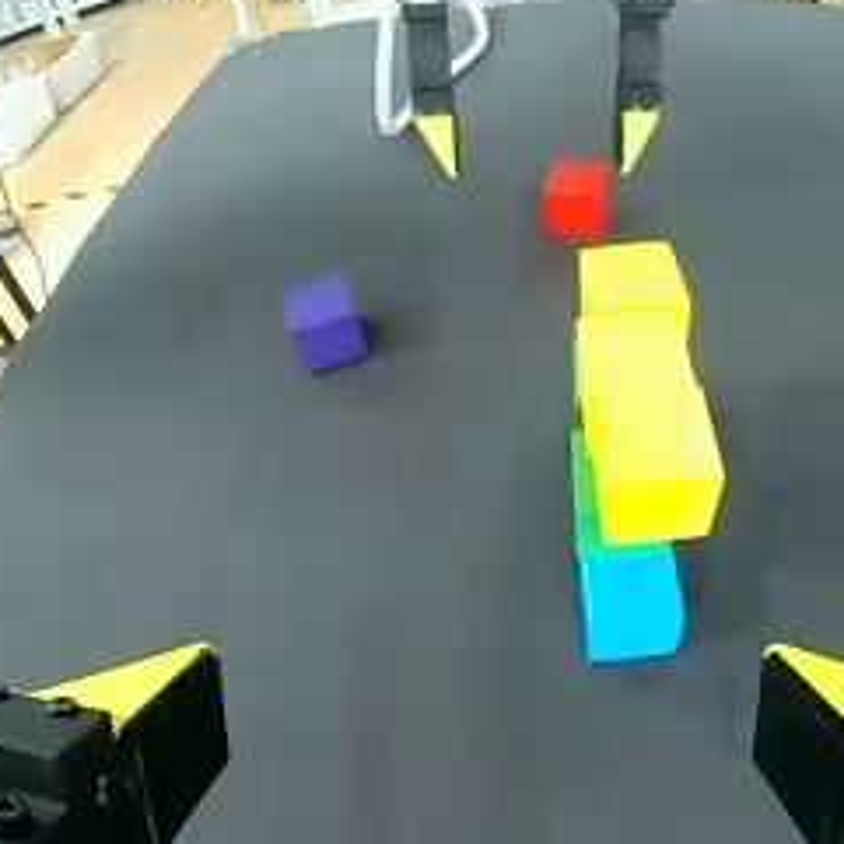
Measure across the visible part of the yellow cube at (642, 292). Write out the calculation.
True span ≈ 3.1 cm
Endpoints: (583, 292), (684, 292)
Apparent span = 684 − 583 = 101 px
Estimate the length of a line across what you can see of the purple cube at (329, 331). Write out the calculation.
True span ≈ 3.9 cm
Endpoints: (311, 285), (342, 363)
Apparent span = √((342 − 311)² + (363 − 285)²) = 84 px
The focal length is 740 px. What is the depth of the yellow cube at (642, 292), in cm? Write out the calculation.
Depth = focal length × true span / apparent span = 740 × 3.1 / 101 = 22.7 cm
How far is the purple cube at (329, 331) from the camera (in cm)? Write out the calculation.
Depth = focal length × true span / apparent span = 740 × 3.9 / 84 = 34.4 cm
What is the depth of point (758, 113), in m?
0.46
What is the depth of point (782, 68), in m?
0.51
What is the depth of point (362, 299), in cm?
36.8
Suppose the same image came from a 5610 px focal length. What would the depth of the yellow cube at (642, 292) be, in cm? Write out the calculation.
Depth = focal length × true span / apparent span = 5610 × 3.1 / 101 = 172.2 cm
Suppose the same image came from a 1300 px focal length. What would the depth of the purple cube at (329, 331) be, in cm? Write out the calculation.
Depth = focal length × true span / apparent span = 1300 × 3.9 / 84 = 60.4 cm
